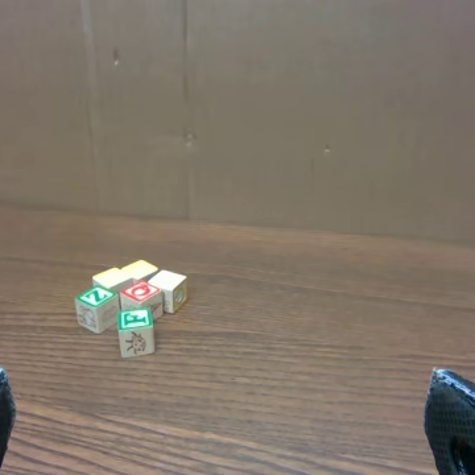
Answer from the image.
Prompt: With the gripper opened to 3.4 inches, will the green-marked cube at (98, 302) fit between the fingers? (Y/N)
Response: Y.

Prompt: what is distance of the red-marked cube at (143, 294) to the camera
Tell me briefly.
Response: Depth: 16.4 inches.

